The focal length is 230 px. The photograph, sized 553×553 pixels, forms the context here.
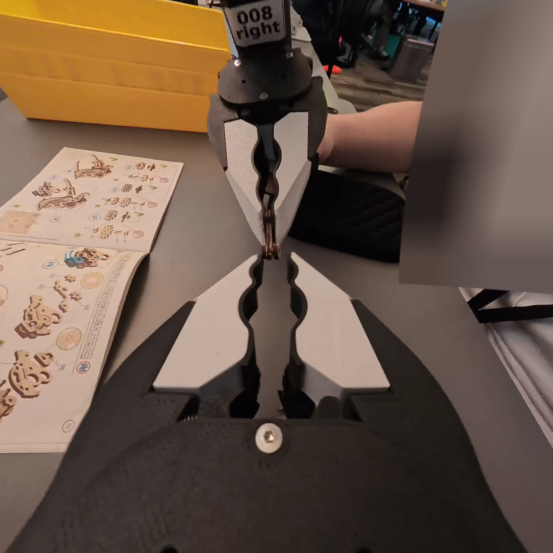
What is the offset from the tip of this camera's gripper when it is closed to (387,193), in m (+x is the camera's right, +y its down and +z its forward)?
(0.149, -0.096, 0.156)

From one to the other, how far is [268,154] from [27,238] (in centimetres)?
22.9

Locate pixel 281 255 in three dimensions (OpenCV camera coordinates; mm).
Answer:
(6, -23, 247)

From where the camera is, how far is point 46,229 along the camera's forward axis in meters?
0.215

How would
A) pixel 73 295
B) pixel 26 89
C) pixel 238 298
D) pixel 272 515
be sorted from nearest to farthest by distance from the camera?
pixel 272 515, pixel 238 298, pixel 73 295, pixel 26 89

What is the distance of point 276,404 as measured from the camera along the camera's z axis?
0.547 ft

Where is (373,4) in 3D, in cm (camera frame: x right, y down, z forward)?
(133.2, -372.3, 317.9)

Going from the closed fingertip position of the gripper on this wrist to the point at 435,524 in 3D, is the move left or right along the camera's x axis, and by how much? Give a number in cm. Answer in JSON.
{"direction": "right", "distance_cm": 2.8}

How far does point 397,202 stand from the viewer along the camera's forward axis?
11.88 inches

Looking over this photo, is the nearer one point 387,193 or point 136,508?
point 136,508

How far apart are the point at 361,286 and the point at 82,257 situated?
0.256 metres

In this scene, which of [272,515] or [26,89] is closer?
[272,515]

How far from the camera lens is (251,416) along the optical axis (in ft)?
0.526

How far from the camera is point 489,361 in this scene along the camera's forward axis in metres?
0.214

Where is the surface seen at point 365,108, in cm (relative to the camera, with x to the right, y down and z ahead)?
(94.4, -179.5, 247.4)

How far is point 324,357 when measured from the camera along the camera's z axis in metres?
0.072

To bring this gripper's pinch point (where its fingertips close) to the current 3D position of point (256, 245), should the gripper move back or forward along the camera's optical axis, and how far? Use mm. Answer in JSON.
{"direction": "forward", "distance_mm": 96}

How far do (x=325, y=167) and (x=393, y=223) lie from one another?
146mm

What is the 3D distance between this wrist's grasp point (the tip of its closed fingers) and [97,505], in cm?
12.8

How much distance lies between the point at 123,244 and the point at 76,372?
11.6 cm

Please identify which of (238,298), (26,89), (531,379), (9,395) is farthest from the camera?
(26,89)

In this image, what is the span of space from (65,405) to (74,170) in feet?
0.843

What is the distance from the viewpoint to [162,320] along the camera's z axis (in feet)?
0.616

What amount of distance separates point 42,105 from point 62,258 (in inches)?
10.38

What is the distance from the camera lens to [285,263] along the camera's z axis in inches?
9.48

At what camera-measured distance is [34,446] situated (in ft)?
0.440

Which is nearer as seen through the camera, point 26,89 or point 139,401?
point 139,401
